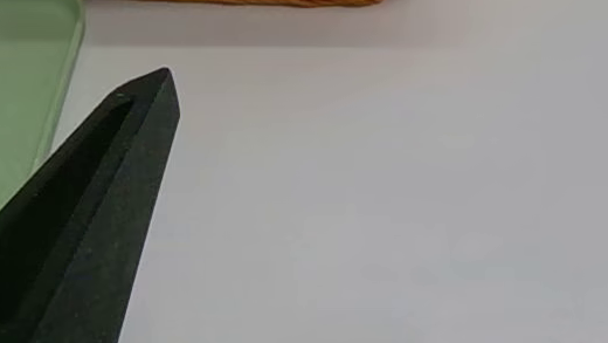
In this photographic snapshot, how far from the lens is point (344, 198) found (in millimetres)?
371

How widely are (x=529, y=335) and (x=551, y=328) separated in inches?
0.43

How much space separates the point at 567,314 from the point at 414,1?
0.790 ft

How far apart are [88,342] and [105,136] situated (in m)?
0.03

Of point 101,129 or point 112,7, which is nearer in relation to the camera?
point 101,129

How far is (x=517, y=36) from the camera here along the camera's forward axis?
1.531 feet

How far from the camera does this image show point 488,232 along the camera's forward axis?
35.8 cm

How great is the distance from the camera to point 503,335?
0.32 meters

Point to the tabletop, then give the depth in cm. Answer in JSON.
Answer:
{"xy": [463, 166], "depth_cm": 38.8}

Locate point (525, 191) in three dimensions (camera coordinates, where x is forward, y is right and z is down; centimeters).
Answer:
(37.7, 11.3, 1.0)

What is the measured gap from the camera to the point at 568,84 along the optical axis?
435 millimetres

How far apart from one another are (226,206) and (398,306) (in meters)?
0.10

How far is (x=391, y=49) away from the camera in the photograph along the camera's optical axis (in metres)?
0.45

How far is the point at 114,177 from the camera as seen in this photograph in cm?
9.9

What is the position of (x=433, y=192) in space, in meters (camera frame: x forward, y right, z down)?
(0.376, 0.065, 0.010)

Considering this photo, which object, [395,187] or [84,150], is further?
[395,187]

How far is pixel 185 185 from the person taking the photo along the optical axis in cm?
37.6

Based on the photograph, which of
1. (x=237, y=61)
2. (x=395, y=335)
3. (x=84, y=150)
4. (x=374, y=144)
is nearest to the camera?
(x=84, y=150)
